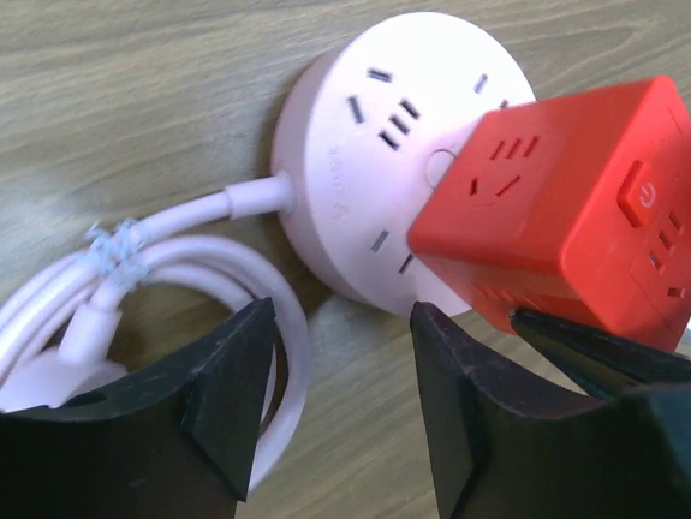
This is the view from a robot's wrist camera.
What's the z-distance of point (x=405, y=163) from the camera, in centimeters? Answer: 14.5 cm.
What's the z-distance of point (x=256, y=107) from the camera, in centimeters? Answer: 15.8 cm.
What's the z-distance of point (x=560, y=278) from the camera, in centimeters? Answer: 10.2 cm.
